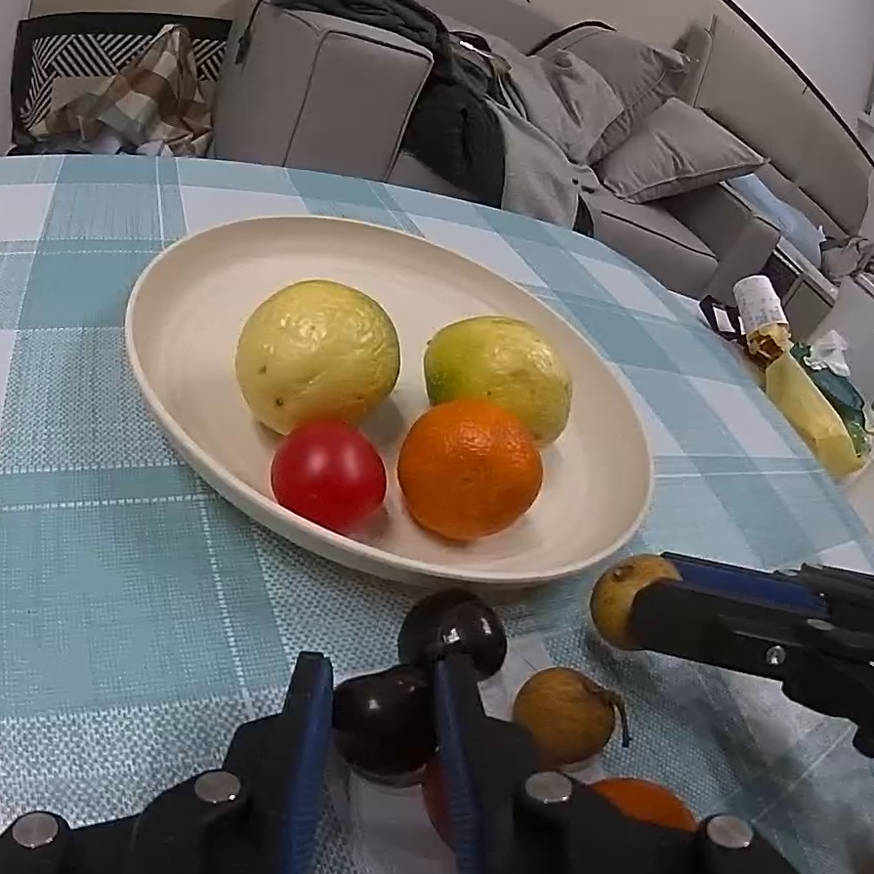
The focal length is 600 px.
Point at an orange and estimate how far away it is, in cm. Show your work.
Location: (467, 475)
Edges: (402, 491), (535, 444)
Apparent size = √((535 - 402)² + (491 - 444)²) = 141 px
Real size ≈ 3.9 cm
Depth = focal length · real size / apparent size = 600 · 3.9 / 141 = 16.6 cm
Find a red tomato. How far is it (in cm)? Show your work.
Location: (326, 475)
Edges: (278, 447), (383, 499)
Apparent size = √((383 - 278)² + (499 - 447)²) = 117 px
Real size ≈ 3.0 cm
Depth = focal length · real size / apparent size = 600 · 3.0 / 117 = 15.4 cm
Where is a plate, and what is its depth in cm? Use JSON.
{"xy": [190, 303], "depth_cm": 20.6}
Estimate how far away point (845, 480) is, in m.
0.558
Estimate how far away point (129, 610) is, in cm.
13.8
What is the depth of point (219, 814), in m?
0.073
